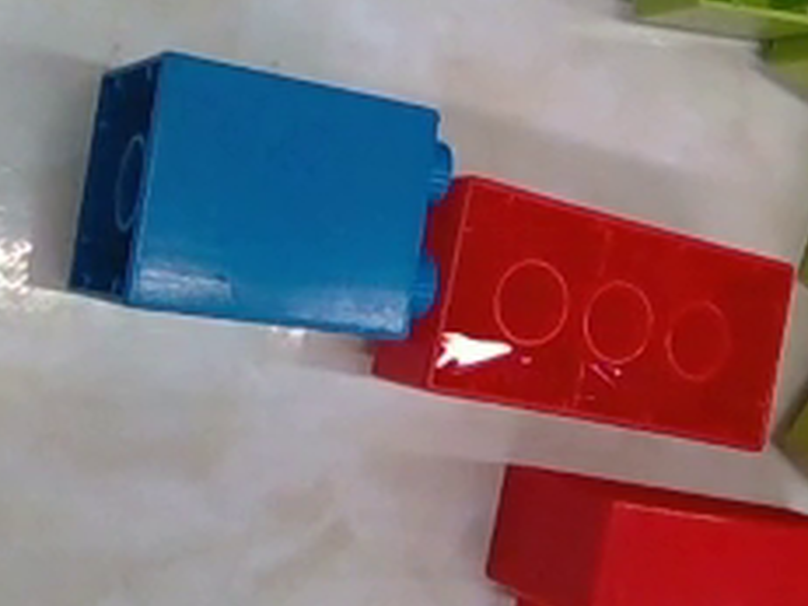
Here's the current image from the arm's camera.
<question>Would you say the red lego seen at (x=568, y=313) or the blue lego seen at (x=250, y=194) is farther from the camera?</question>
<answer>Farther: the red lego</answer>
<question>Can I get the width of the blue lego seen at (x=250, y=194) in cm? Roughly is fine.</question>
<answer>Just about 3 centimeters.</answer>
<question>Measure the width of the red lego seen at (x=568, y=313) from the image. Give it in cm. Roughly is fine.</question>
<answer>The red lego seen at (x=568, y=313): about 3 centimeters.</answer>
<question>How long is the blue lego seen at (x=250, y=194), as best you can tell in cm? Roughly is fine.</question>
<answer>5 centimeters.</answer>
